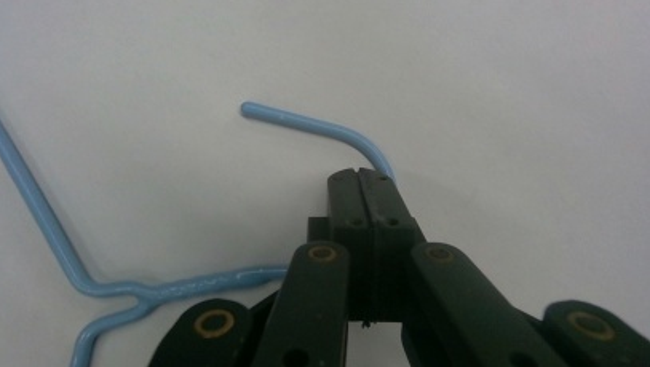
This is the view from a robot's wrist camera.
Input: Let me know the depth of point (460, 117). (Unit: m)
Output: I'd say 0.118 m.
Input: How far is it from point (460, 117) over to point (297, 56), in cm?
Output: roughly 6.0 cm
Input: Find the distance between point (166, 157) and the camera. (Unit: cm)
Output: Maybe 11.3 cm.
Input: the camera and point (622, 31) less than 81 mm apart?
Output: No
